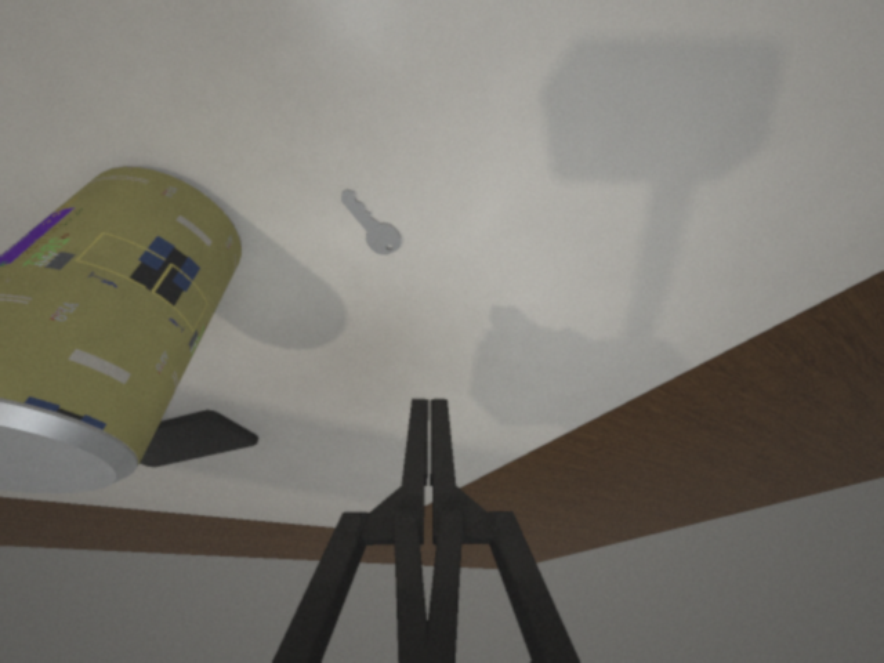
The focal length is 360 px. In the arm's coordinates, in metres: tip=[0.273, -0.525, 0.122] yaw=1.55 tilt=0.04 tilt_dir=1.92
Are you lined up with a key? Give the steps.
Key: pixel (372, 227)
Going straight down, the gripper lands at: (423, 247)
Gap right in the image: about -0.027 m
Gap up in the image: about 0.014 m
Image right, in the arm's axes = (cos(yaw), sin(yaw)) = (cos(1.55), sin(1.55)) = (0.021, 1.000)
Image up, in the arm's axes = (-sin(yaw), cos(yaw)) = (-1.000, 0.021)
Move = gap right * image right + gap up * image up = -0.027 * (0.021, 1.000) + 0.014 * (-1.000, 0.021) = (-0.015, -0.027) m
Target = tip + move = (0.273, -0.525) + (-0.015, -0.027) = (0.258, -0.552) m
Distance to move = sqrt((-0.015)^2 + (-0.027)^2) = 0.031 m
Lined up (within 0.02 m)? 0.031 >= 0.02, so no
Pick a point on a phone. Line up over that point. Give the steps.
Phone: pixel (195, 438)
Going straight down, the gripper lands at: (423, 247)
Gap right in the image: about -0.220 m
Gap up in the image: about -0.211 m
Image right, in the arm's axes = (cos(yaw), sin(yaw)) = (cos(1.55), sin(1.55)) = (0.021, 1.000)
Image up, in the arm's axes = (-sin(yaw), cos(yaw)) = (-1.000, 0.021)
Move = gap right * image right + gap up * image up = -0.220 * (0.021, 1.000) + (-0.211) * (-1.000, 0.021) = (0.206, -0.224) m
Target = tip + move = (0.273, -0.525) + (0.206, -0.224) = (0.479, -0.749) m
Distance to move = sqrt(0.206^2 + (-0.224)^2) = 0.304 m
Already lined up (within 0.02 m)? 0.304 >= 0.02, so no
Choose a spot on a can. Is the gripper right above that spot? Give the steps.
Can: pixel (104, 325)
Going straight down, the gripper lands at: (423, 247)
Gap right in the image: about -0.103 m
Gap up in the image: about 0.035 m (as if seen from straight overhead; perspective puts the point's pixel below the landing spot)
Image right, in the arm's axes = (cos(yaw), sin(yaw)) = (cos(1.55), sin(1.55)) = (0.021, 1.000)
Image up, in the arm's axes = (-sin(yaw), cos(yaw)) = (-1.000, 0.021)
Move = gap right * image right + gap up * image up = -0.103 * (0.021, 1.000) + 0.035 * (-1.000, 0.021) = (-0.037, -0.102) m
Target = tip + move = (0.273, -0.525) + (-0.037, -0.102) = (0.236, -0.627) m
Distance to move = sqrt((-0.037)^2 + (-0.102)^2) = 0.109 m
Lined up (within 0.02 m)? 0.109 >= 0.02, so no
